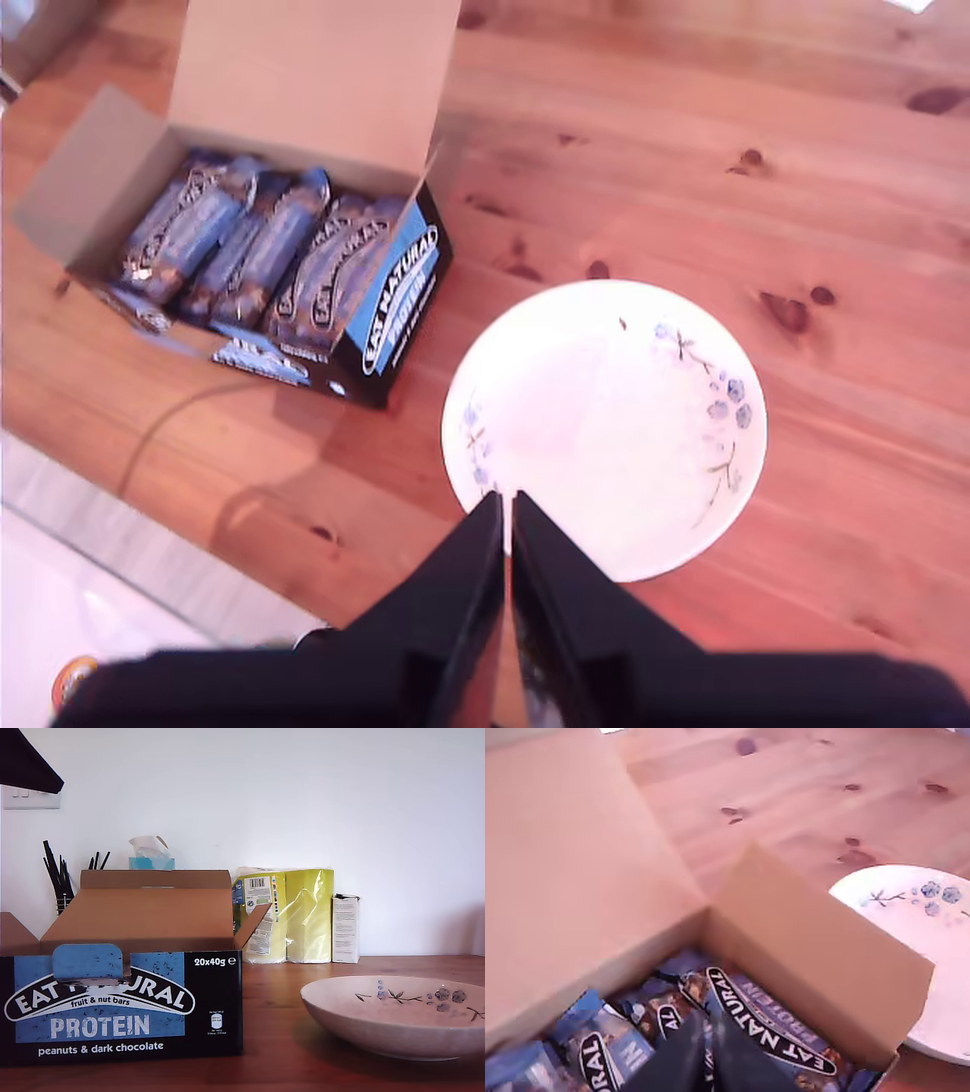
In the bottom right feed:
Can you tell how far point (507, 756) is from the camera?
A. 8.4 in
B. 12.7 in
B. 12.7 in

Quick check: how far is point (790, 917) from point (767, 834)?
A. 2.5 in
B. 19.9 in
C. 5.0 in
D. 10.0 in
D. 10.0 in

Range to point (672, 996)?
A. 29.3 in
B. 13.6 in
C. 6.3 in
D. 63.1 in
B. 13.6 in

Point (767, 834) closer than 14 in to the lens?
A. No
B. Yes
A. No

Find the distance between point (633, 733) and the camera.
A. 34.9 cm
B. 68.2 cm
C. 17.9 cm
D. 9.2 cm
B. 68.2 cm

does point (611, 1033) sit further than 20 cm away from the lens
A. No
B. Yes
B. Yes

